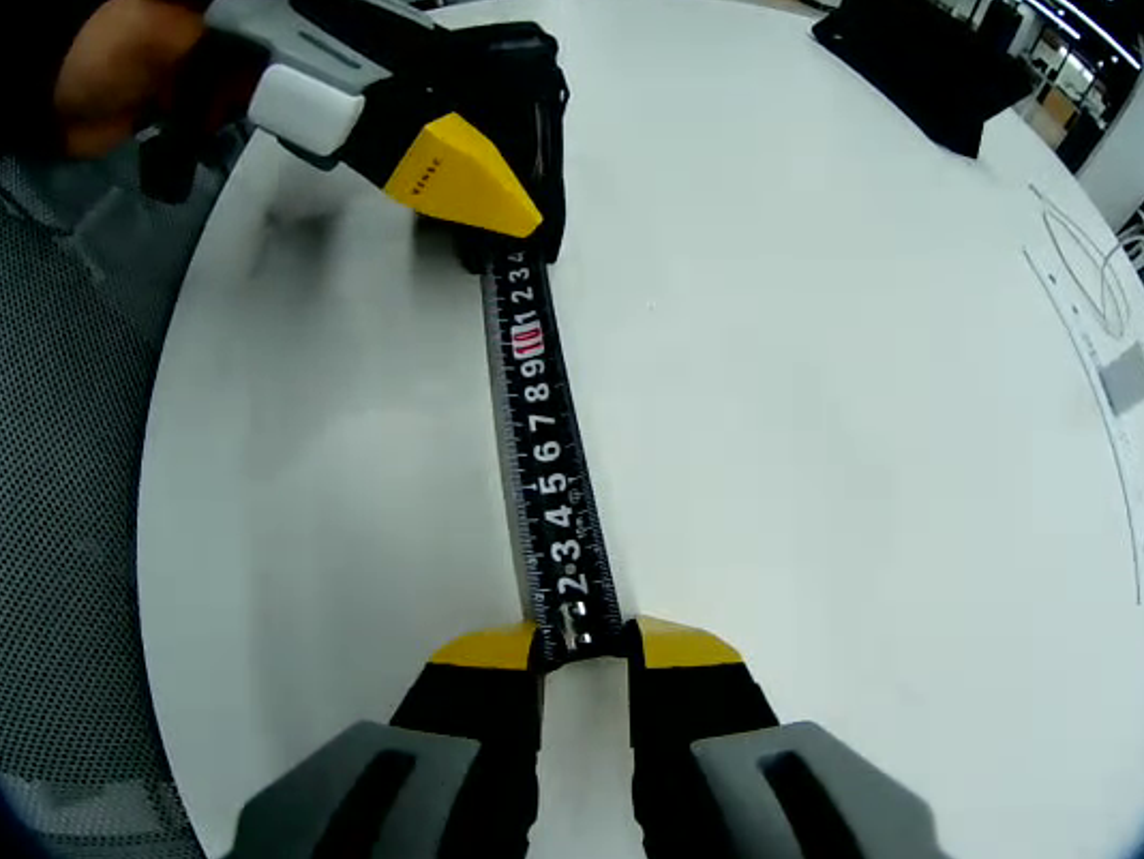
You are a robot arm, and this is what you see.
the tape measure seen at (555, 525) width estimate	0.023 metres
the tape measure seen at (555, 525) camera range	0.125 metres
